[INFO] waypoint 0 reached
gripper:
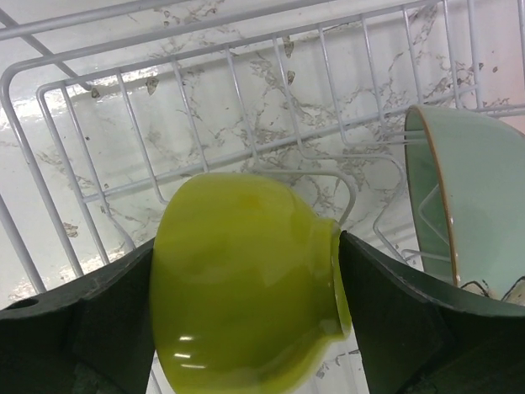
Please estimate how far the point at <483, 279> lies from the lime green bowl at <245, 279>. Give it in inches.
3.6 inches

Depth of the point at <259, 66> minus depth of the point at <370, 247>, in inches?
3.6 inches

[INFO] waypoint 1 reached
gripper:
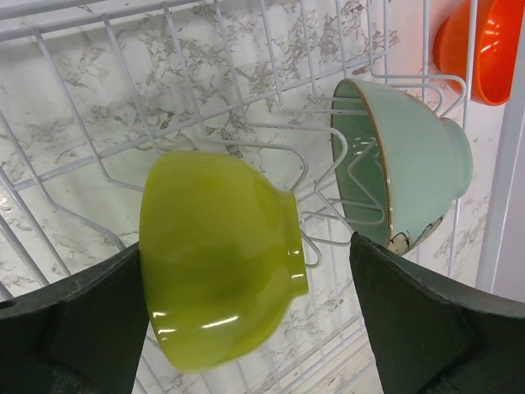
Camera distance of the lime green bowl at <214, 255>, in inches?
4.9 inches

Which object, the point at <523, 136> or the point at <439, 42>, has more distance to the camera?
the point at <523, 136>

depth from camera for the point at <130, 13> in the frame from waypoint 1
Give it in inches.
7.1 inches

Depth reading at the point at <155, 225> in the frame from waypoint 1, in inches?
4.9 inches

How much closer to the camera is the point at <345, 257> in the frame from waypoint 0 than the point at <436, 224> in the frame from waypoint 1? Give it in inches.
1.7 inches

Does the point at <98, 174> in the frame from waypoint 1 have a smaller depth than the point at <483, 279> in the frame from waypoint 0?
no

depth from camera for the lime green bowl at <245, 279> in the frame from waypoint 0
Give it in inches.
4.4 inches

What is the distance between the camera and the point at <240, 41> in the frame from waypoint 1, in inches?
8.6 inches

